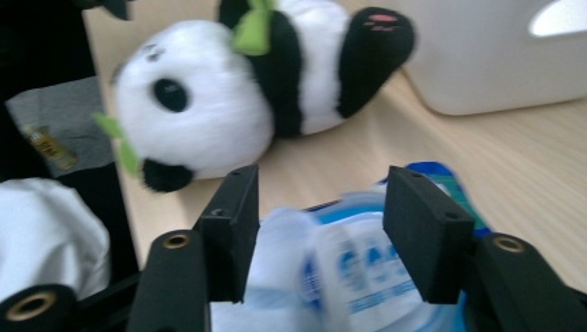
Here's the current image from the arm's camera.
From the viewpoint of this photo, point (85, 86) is 147.4 cm away.
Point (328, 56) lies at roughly 22.1 cm from the camera.
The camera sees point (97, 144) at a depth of 123.3 cm.
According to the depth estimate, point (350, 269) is 13.6 cm from the camera.
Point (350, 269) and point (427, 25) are 22.5 cm apart.
